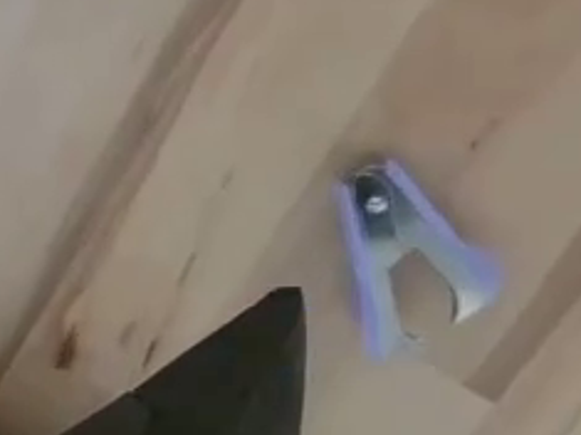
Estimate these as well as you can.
Prompt: Which is the far one, the spot at column 374, row 23 or the spot at column 493, row 394? Use a full sentence.
Response: Of the spot at column 374, row 23 and the spot at column 493, row 394, the one with the larger depth is the spot at column 493, row 394.

Prompt: How far from the camera would you say the spot at column 406, row 280 is? Use a full sentence.
Response: The camera sees the spot at column 406, row 280 at a depth of 0.246 meters.

Prompt: What is the true 3D distance from the spot at column 374, row 23 to the spot at column 211, row 48? Use a full sentence.
Response: A straight line from the spot at column 374, row 23 to the spot at column 211, row 48 would be 0.046 meters long.

Prompt: The spot at column 6, row 344 nearer to the lens than the spot at column 211, row 48? (yes/no)
Response: no

Prompt: how far away is the spot at column 470, row 233 from the camera in this shot
Use a full sentence.
Response: The camera is separated from the spot at column 470, row 233 by 0.240 meters.

Prompt: Distance of the spot at column 245, row 144 from the lens? Use a full sentence.
Response: The camera's distance to the spot at column 245, row 144 comes out to 0.234 meters.

